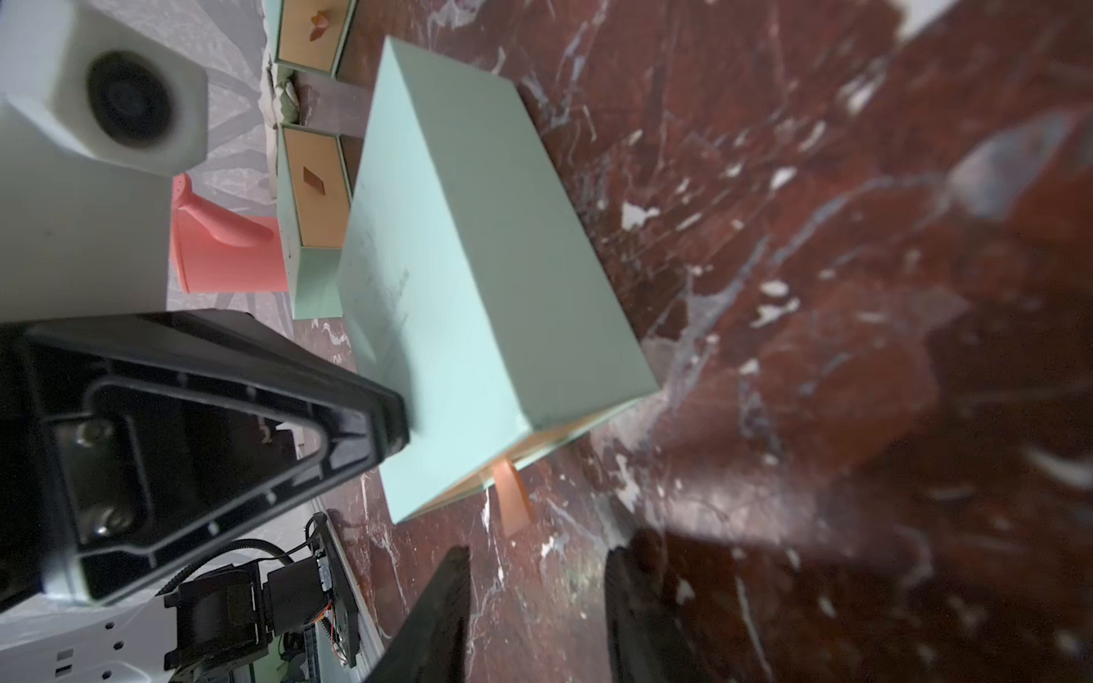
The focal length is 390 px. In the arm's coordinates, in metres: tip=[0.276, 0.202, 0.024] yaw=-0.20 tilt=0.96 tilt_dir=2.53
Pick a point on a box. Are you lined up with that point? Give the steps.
Box: at (313, 214)
Spot straight below the gripper: (586, 536)
Offset right in the image ≈ -0.210 m
Offset up in the image ≈ 0.105 m
Image right, in the arm's axes = (cos(yaw), sin(yaw)) = (cos(-0.20), sin(-0.20)) = (0.980, -0.199)
Image up, in the arm's axes = (-sin(yaw), cos(yaw)) = (0.199, 0.980)
Move = offset right × image right + offset up × image up = -0.210 × (0.980, -0.199) + 0.105 × (0.199, 0.980) = (-0.185, 0.145) m
Target = tip + move = (0.276, 0.202) + (-0.185, 0.145) = (0.091, 0.347) m
Distance to move = √((-0.185)² + 0.145²) = 0.235 m
Lined up (within 0.02 m)? 0.235 ≥ 0.02, so no
